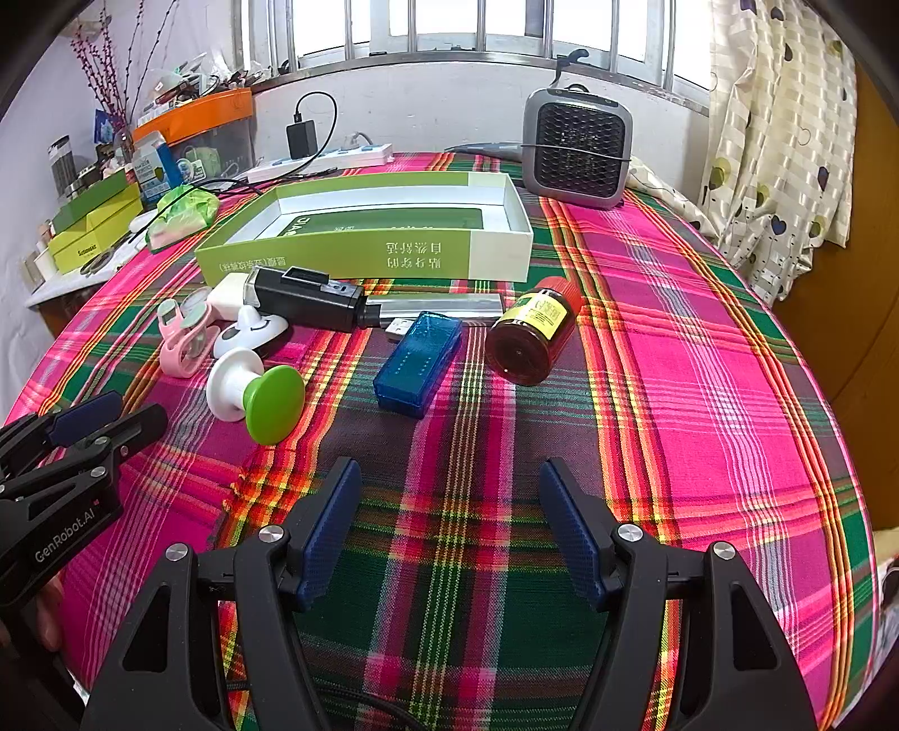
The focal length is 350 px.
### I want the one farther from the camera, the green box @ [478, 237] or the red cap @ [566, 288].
The green box

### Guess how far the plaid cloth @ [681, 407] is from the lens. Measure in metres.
0.142 m

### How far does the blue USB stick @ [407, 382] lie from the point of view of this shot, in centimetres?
13.8 cm

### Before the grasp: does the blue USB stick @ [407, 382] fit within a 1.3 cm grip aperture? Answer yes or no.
No

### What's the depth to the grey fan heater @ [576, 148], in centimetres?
27.9 cm

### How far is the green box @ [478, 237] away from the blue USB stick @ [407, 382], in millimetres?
103 mm

